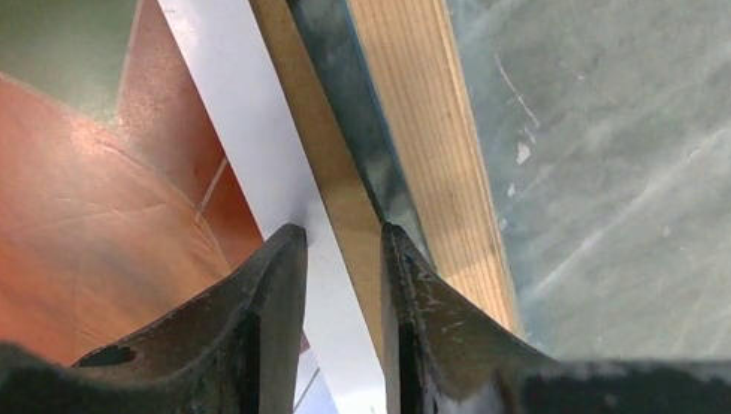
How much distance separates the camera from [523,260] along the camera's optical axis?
0.17m

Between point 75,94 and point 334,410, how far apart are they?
11.8cm

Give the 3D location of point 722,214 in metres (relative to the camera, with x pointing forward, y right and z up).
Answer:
(0.180, 0.100, -0.002)

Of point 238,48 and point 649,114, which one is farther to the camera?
point 649,114

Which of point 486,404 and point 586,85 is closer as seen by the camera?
point 486,404

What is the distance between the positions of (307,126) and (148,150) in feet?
0.11

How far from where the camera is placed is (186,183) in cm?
13.6

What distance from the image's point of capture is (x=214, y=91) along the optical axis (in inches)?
4.95

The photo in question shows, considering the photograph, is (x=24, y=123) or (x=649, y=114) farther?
(x=649, y=114)

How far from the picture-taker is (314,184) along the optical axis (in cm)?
14.3

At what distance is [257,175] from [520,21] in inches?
2.56

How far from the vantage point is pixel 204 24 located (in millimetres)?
118

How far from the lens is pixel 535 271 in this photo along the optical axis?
179 mm

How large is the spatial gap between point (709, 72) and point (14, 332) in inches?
6.83

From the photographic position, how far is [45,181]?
0.13 metres

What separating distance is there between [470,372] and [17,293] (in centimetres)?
11.5

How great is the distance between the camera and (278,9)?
0.12 meters

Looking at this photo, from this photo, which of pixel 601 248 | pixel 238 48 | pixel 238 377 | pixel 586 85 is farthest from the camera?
pixel 601 248

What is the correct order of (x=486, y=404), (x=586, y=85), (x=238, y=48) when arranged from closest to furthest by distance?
(x=486, y=404) → (x=238, y=48) → (x=586, y=85)

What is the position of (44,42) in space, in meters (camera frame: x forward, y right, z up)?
(0.114, -0.058, 0.030)

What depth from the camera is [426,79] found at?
0.14m

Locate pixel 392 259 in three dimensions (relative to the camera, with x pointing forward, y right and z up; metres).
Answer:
(0.117, 0.005, -0.009)
